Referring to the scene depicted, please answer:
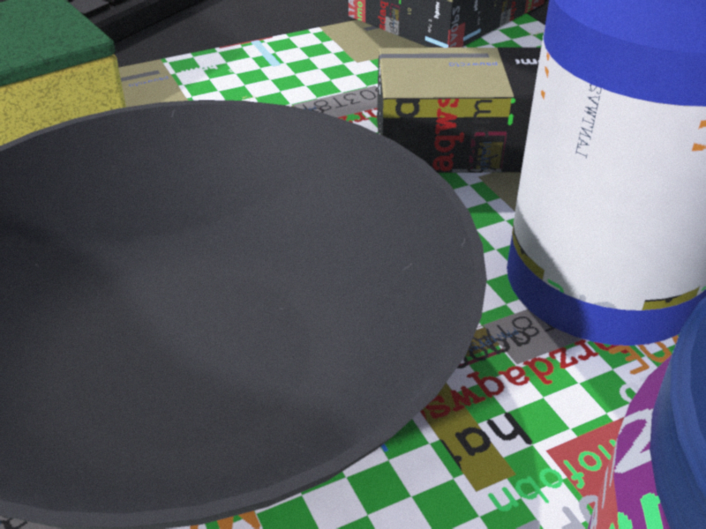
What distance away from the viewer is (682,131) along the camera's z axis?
206mm

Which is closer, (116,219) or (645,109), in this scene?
(645,109)

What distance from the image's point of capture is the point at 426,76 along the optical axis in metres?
0.32

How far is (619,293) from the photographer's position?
242 millimetres

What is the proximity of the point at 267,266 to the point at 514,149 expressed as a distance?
0.11 m

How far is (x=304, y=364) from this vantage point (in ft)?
0.80

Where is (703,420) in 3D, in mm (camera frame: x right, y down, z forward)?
(42, 19, 100)

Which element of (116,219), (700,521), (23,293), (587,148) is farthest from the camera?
(116,219)

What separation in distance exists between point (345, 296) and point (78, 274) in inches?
3.41

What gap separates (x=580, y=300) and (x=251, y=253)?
0.11m

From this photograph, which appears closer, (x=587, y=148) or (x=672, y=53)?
(x=672, y=53)

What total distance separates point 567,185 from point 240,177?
0.11 m

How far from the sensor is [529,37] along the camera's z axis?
1.381 ft

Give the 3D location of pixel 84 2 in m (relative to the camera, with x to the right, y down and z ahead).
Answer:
(-0.134, -0.131, 0.414)

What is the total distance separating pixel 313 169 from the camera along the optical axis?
0.916ft

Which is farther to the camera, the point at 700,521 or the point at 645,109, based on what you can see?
the point at 645,109

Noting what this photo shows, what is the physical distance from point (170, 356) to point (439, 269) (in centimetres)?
8.3

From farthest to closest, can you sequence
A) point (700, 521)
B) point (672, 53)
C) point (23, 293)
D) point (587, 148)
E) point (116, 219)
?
point (116, 219), point (23, 293), point (587, 148), point (672, 53), point (700, 521)

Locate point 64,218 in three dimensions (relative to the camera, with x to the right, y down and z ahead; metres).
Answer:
(-0.094, -0.015, 0.271)

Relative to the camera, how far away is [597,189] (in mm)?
224

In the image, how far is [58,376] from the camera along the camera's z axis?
9.40 inches

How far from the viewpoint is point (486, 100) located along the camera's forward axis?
30.6cm

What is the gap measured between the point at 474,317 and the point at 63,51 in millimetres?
213
